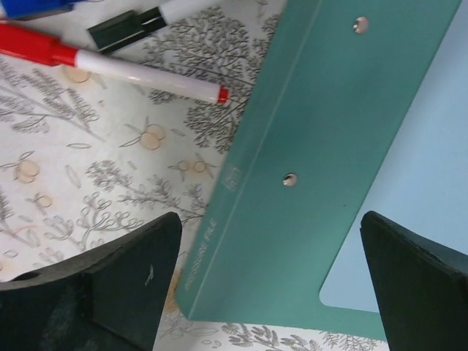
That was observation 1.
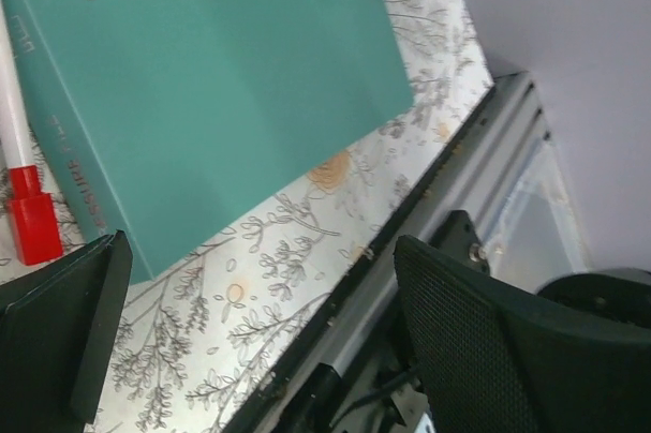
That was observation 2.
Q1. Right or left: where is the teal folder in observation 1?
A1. right

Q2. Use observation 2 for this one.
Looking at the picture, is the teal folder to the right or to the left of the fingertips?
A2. left

